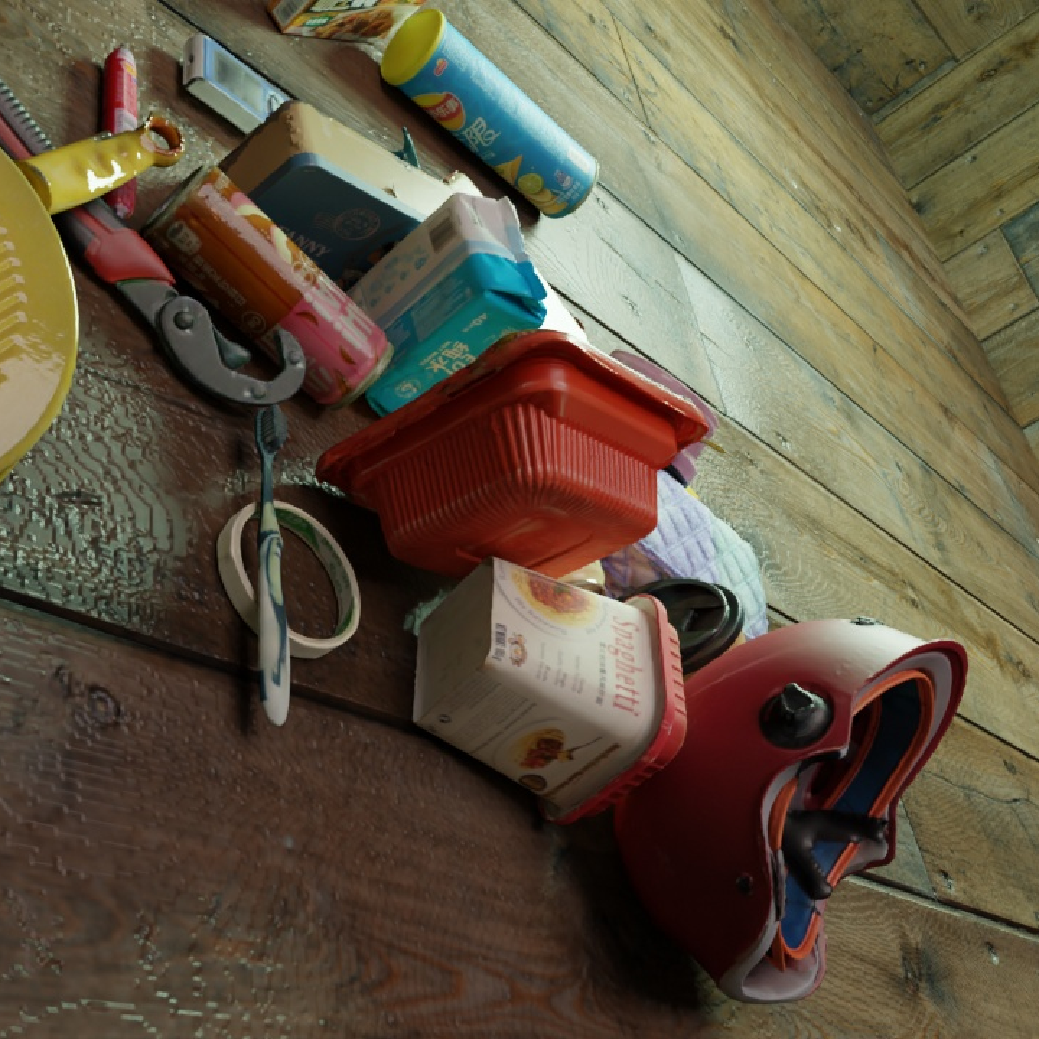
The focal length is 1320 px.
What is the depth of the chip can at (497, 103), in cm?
115.3
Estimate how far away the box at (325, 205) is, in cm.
83.8
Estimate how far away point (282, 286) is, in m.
0.727
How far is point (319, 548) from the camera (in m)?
0.673
